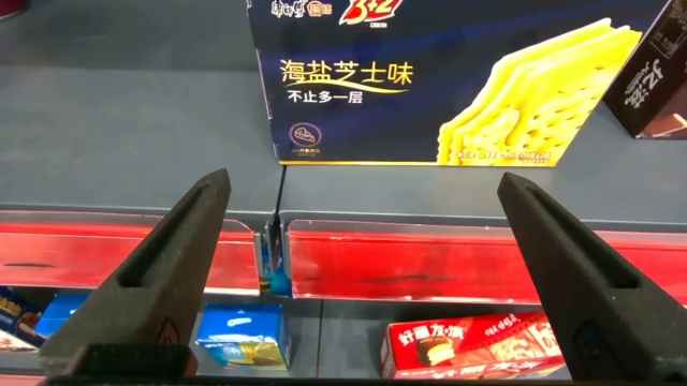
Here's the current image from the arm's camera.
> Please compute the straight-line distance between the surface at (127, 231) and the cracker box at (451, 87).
0.181 m
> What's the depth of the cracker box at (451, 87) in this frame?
0.164 m
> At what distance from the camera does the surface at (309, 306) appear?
0.544 m
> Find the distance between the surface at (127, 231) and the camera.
0.185 m
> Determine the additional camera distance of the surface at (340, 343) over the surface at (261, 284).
0.319 m
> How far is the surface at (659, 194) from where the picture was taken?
0.194 m
